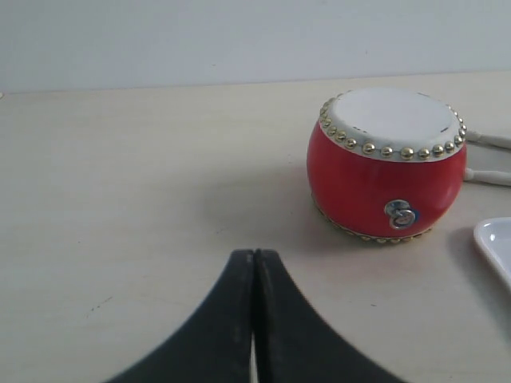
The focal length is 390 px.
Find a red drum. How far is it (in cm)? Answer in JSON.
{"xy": [387, 171], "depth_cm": 29.9}
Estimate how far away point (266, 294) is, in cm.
8.9
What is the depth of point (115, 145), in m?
0.492
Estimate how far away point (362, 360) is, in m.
0.066
